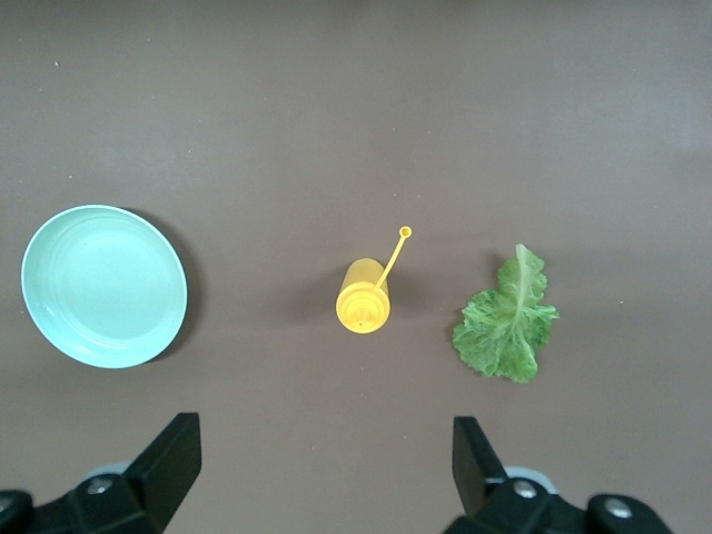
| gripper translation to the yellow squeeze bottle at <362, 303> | right by 1.6 centimeters / up by 0.6 centimeters / forward by 20.8 centimeters |
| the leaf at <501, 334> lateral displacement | right by 18.3 centimeters |
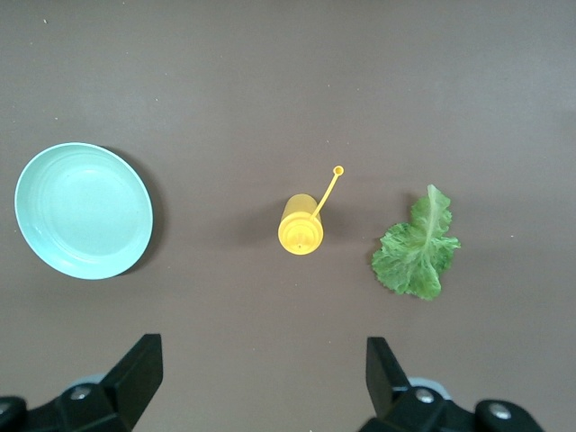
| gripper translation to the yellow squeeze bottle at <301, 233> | right by 2.4 centimeters / up by 2.1 centimeters / forward by 19.6 centimeters |
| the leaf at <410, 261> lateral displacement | right by 18.7 centimeters |
